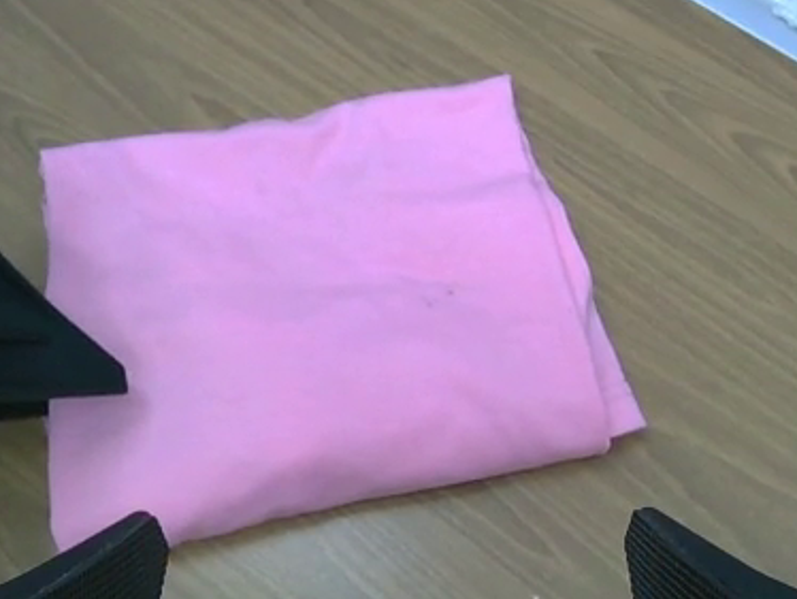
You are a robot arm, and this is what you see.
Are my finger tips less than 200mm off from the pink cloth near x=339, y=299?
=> no
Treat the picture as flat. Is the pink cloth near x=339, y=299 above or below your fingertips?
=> above
